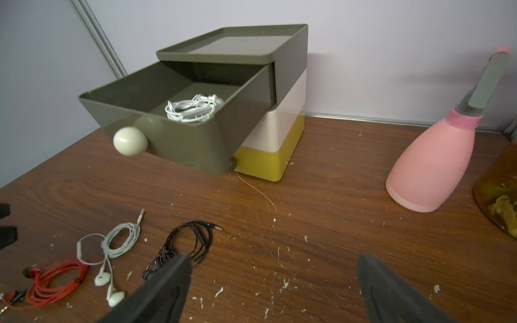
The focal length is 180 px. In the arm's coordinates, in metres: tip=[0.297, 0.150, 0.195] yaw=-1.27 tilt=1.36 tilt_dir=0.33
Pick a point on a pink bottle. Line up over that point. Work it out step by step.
Pink bottle: pixel (426, 174)
Where the gripper would land: below the picture
Offset right in the picture ~ 0.215 m
Offset up in the picture ~ 0.153 m
Picture right, in the arm's axes = (cos(yaw), sin(yaw)) = (cos(-1.27), sin(-1.27)) = (0.296, -0.955)
Picture up, in the arm's axes = (-sin(yaw), cos(yaw)) = (0.955, 0.296)
Move = offset right * picture right + offset up * picture up = 0.215 * (0.296, -0.955) + 0.153 * (0.955, 0.296) = (0.210, -0.160) m
Target = tip + move = (0.297, 0.150) + (0.210, -0.160) = (0.507, -0.010) m
Distance to move = sqrt(0.210**2 + (-0.160)**2) = 0.264 m
Already lined up (within 0.02 m)? 0.264 >= 0.02, so no
